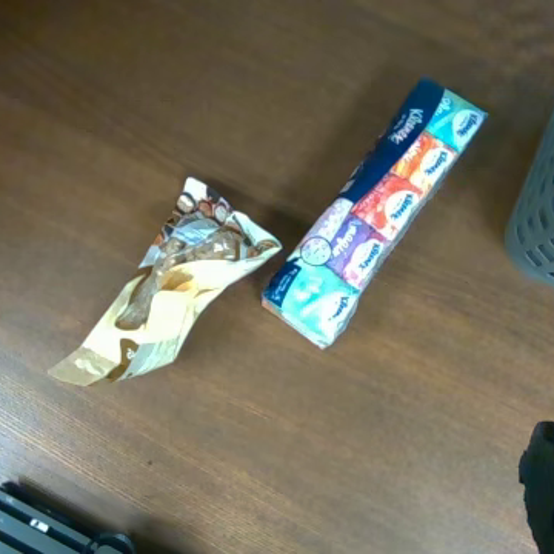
<question>If the picture were gradually cropped from its right side, which of the gold snack wrapper or the colourful tissue pack would survive longer?</question>
<answer>the gold snack wrapper</answer>
<question>If x-coordinates increased from the right edge toward the left edge, would the colourful tissue pack have a lower x-coordinate than the gold snack wrapper?</question>
<answer>yes</answer>
